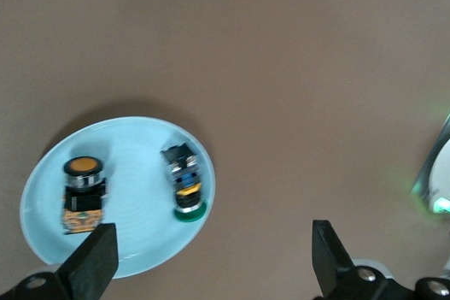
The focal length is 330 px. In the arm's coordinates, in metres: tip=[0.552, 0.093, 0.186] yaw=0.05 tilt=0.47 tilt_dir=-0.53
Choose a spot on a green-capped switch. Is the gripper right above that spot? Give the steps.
Green-capped switch: pixel (186, 180)
Spot straight below the gripper: (150, 106)
Offset right in the image ≈ 0.022 m
Offset up in the image ≈ -0.071 m
Image right, in the arm's axes = (cos(yaw), sin(yaw)) = (cos(0.05), sin(0.05)) = (0.999, 0.050)
Image up, in the arm's axes = (-sin(yaw), cos(yaw)) = (-0.050, 0.999)
Move = offset right * image right + offset up * image up = 0.022 * (0.999, 0.050) + (-0.071) * (-0.050, 0.999) = (0.026, -0.070) m
New position = tip + move = (0.552, 0.093) + (0.026, -0.070) = (0.578, 0.023) m
Length of the move = sqrt(0.026^2 + (-0.070)^2) = 0.075 m
Lined up (within 0.02 m)? 0.075 >= 0.02, so no
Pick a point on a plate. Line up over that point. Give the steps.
Plate: pixel (145, 224)
Spot straight below the gripper: (150, 106)
Offset right in the image ≈ -0.021 m
Offset up in the image ≈ -0.136 m
Image right, in the arm's axes = (cos(yaw), sin(yaw)) = (cos(0.05), sin(0.05)) = (0.999, 0.050)
Image up, in the arm's axes = (-sin(yaw), cos(yaw)) = (-0.050, 0.999)
Move = offset right * image right + offset up * image up = -0.021 * (0.999, 0.050) + (-0.136) * (-0.050, 0.999) = (-0.014, -0.137) m
New position = tip + move = (0.552, 0.093) + (-0.014, -0.137) = (0.538, -0.044) m
Length of the move = sqrt((-0.014)^2 + (-0.137)^2) = 0.138 m
Lined up before moving (within 0.02 m)? 0.138 >= 0.02, so no
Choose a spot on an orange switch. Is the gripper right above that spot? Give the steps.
Orange switch: pixel (84, 193)
Spot straight below the gripper: (150, 106)
Offset right in the image ≈ -0.072 m
Offset up in the image ≈ -0.064 m
Image right, in the arm's axes = (cos(yaw), sin(yaw)) = (cos(0.05), sin(0.05)) = (0.999, 0.050)
Image up, in the arm's axes = (-sin(yaw), cos(yaw)) = (-0.050, 0.999)
Move = offset right * image right + offset up * image up = -0.072 * (0.999, 0.050) + (-0.064) * (-0.050, 0.999) = (-0.069, -0.068) m
New position = tip + move = (0.552, 0.093) + (-0.069, -0.068) = (0.483, 0.025) m
Length of the move = sqrt((-0.069)^2 + (-0.068)^2) = 0.097 m
Lined up (within 0.02 m)? 0.097 >= 0.02, so no
